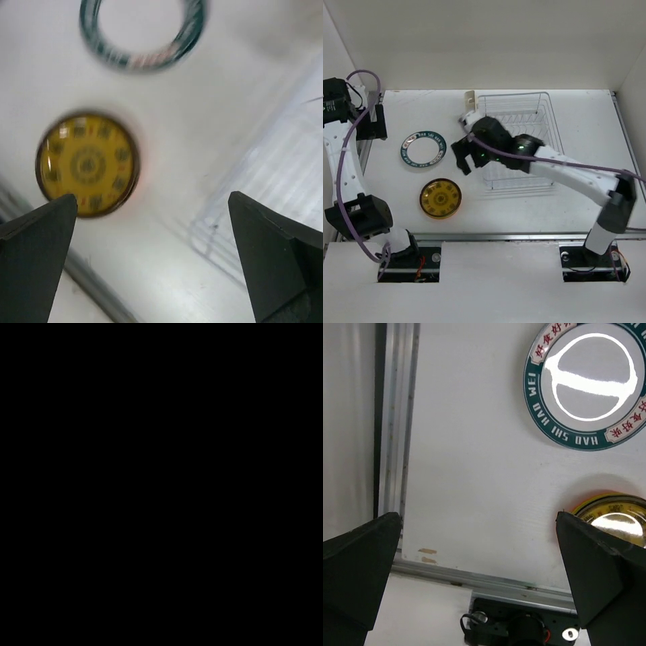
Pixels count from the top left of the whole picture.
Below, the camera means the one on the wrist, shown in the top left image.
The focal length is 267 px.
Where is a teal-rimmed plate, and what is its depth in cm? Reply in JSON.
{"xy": [147, 62], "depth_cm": 38.7}
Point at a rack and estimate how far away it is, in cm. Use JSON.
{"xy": [321, 154], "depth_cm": 35.2}
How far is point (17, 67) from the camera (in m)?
0.428
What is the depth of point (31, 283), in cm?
9.8
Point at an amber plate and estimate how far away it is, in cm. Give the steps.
Pixel: (87, 165)
Edge pixels: (44, 138), (133, 190)
Size in the image = sqrt((133 - 44)**2 + (190 - 138)**2) = 103 px
Physical size ~ 15.1 cm
Depth = focal length * physical size / size in the image = 267 * 15.1 / 103 = 39.1 cm
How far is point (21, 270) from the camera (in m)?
0.091
